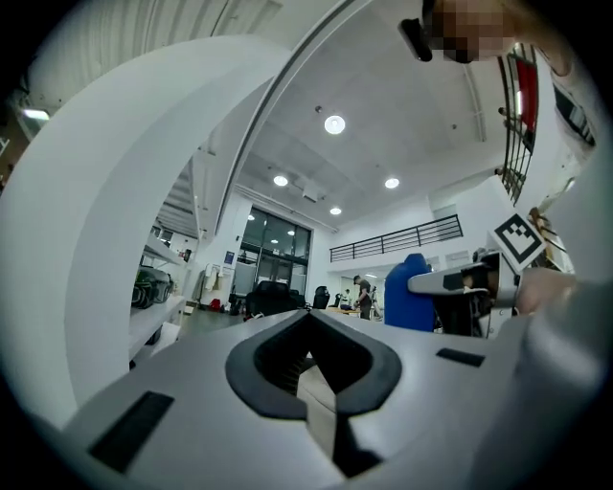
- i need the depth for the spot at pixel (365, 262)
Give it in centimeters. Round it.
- approx. 602 centimeters
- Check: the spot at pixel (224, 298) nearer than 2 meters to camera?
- no
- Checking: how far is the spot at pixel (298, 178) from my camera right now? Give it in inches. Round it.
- approx. 235 inches
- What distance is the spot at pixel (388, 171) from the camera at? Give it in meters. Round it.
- approx. 5.01 meters
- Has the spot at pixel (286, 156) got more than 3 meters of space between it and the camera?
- yes
